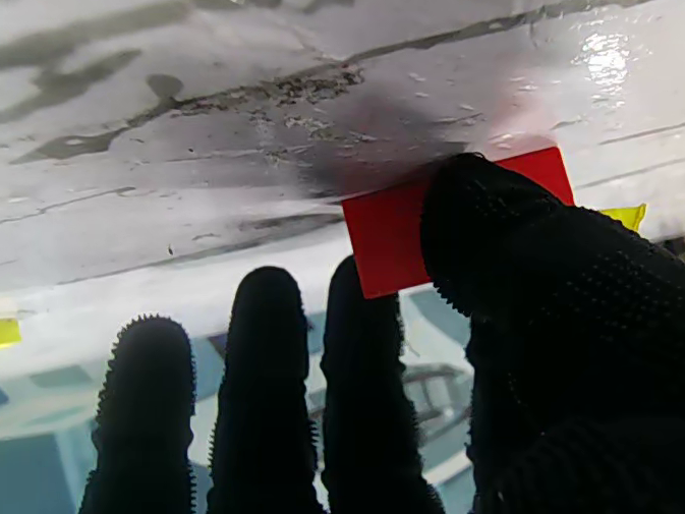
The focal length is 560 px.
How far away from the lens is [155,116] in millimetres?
60

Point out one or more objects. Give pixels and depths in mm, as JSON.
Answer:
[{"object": "red domino", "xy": [391, 232], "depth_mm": 93}]

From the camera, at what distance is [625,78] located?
2.98 inches

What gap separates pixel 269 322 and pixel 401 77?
2.55 inches

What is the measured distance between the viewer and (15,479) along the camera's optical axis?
0.514 meters

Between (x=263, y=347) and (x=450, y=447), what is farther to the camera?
(x=450, y=447)

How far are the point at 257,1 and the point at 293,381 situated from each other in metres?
0.078

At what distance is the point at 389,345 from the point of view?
11.2cm

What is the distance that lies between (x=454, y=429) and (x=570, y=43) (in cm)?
74.6

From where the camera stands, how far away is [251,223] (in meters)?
0.115

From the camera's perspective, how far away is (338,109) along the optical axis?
68mm

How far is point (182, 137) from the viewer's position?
2.64 inches

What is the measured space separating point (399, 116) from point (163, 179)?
0.109 feet

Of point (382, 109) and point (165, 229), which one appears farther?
point (165, 229)

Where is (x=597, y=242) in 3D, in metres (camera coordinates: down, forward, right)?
(-0.002, 0.061, 0.029)

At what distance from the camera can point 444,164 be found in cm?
8.5

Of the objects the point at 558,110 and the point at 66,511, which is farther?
the point at 66,511

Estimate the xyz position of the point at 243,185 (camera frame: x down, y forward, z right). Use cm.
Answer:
(-1.1, 9.1, -1.5)
